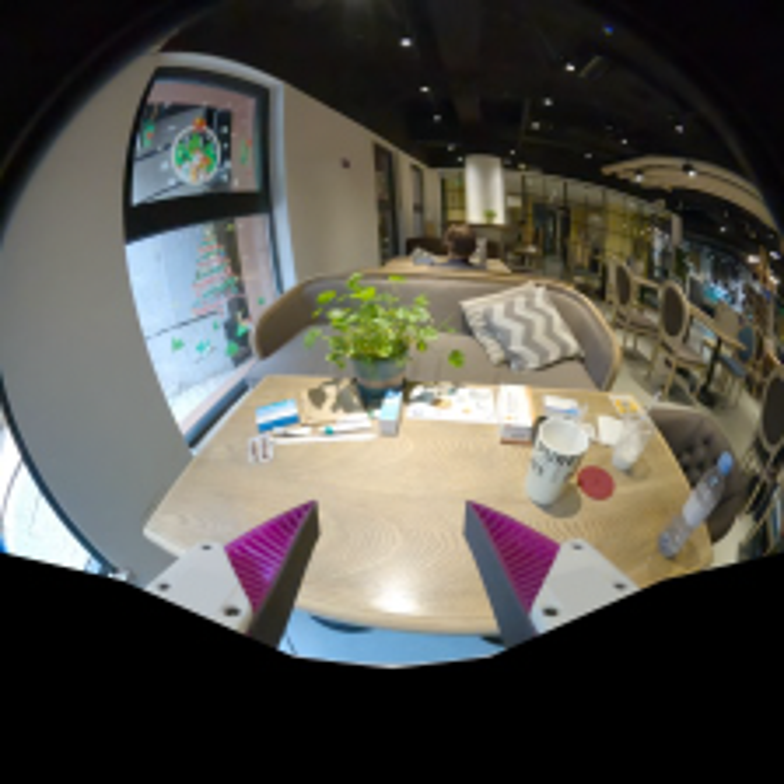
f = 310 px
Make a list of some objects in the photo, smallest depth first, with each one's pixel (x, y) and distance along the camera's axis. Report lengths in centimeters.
clear plastic cup: [635, 432], 45.0 cm
white paper cup: [561, 446], 46.9 cm
red round coaster: [593, 481], 48.9 cm
small white box: [516, 411], 62.1 cm
green potted plant: [372, 330], 67.0 cm
small white box: [390, 407], 67.0 cm
grey zigzag pillow: [530, 330], 131.2 cm
grey zigzag pillow: [474, 309], 150.2 cm
grey sofa: [281, 330], 157.8 cm
wooden chair: [628, 313], 224.3 cm
white pendant lamp: [484, 183], 405.7 cm

